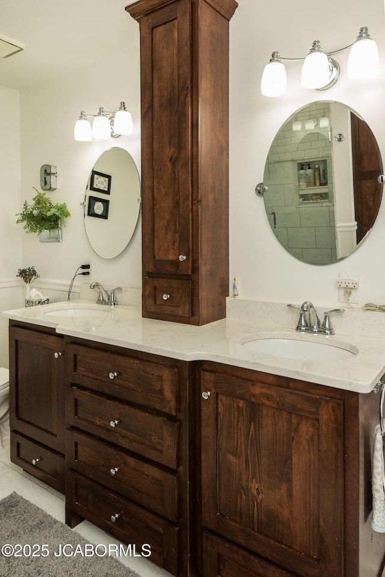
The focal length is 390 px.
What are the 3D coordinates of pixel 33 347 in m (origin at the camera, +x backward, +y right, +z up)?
(-2.04, -0.84, -0.31)

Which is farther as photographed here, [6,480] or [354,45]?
[6,480]

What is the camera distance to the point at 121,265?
2570 mm

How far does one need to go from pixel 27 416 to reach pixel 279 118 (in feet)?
6.61

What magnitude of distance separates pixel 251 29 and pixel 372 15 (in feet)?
1.89

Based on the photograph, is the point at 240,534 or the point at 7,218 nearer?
the point at 240,534

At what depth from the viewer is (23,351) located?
2.12m

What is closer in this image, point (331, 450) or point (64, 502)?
point (331, 450)

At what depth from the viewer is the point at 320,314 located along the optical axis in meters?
1.75

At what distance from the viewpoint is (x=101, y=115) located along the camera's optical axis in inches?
96.8

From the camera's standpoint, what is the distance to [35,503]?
200 cm

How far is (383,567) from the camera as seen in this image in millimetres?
1432

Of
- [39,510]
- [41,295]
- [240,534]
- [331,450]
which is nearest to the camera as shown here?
[331,450]

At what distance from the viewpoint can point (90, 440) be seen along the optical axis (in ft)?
5.63

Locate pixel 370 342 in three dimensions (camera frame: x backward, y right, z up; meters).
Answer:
(-1.54, 0.71, -0.21)

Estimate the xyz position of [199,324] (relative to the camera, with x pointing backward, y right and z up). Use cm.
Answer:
(-186, 3, -17)

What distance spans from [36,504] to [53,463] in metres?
0.24

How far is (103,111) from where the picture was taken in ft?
8.12

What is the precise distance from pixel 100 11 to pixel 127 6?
0.59 feet

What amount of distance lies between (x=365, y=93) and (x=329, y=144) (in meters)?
0.23

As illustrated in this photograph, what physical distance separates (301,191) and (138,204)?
3.46 ft

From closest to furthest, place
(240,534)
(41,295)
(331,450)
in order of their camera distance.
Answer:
(331,450) → (240,534) → (41,295)

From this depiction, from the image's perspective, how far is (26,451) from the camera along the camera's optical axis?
213cm
